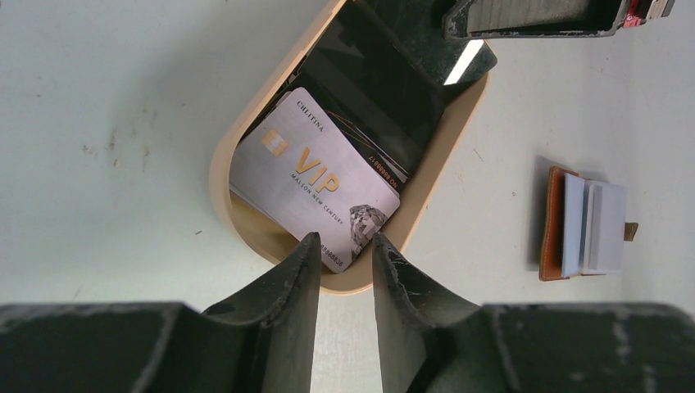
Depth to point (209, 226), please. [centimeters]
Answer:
Approx. 18 cm
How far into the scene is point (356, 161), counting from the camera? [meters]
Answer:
Approx. 0.18 m
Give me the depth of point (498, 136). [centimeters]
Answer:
Approx. 29 cm
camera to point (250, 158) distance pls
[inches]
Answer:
Approx. 6 in
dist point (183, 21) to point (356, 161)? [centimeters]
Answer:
Approx. 11 cm
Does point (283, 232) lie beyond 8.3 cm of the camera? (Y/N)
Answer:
Y
